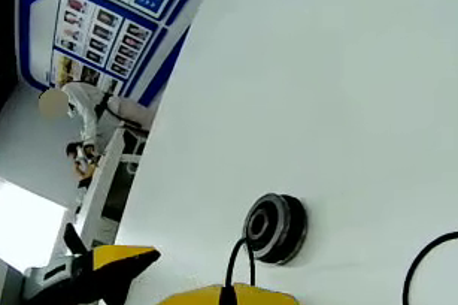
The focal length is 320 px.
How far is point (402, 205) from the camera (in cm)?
12.6
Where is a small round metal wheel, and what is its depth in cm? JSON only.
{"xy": [276, 222], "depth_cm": 17.4}
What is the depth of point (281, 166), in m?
0.229
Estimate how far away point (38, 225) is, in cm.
341.3
